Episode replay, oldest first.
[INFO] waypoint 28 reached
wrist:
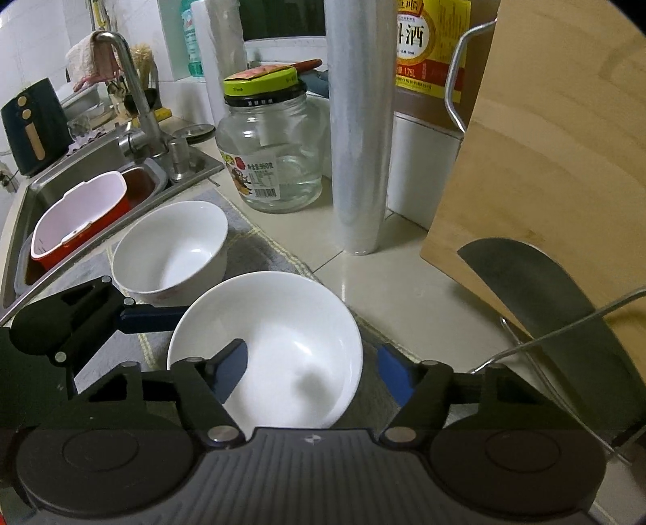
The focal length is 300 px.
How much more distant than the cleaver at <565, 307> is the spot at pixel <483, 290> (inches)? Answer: 1.8
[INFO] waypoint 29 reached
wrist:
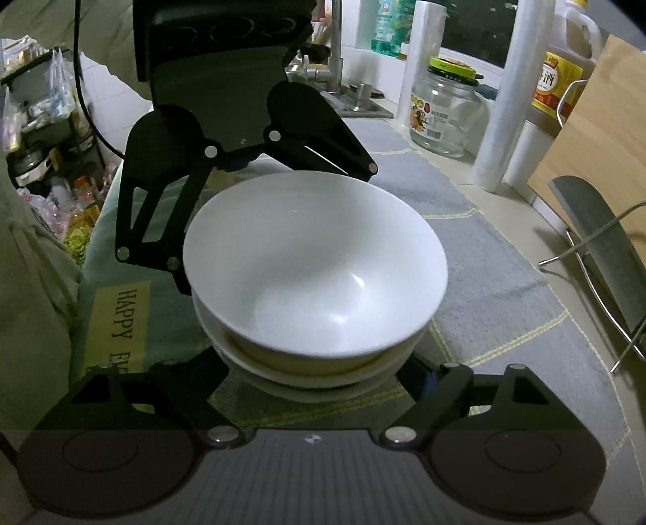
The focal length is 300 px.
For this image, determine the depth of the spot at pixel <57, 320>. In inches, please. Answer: 5.9
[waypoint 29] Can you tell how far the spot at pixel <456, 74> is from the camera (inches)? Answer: 12.5
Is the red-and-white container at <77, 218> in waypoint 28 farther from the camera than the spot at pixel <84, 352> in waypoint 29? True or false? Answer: true
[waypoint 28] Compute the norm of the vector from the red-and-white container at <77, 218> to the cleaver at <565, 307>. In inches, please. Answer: 26.4
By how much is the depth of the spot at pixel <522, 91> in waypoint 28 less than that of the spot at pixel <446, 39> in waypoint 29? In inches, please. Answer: 15.6
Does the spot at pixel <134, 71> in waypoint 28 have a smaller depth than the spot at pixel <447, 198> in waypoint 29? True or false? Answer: false
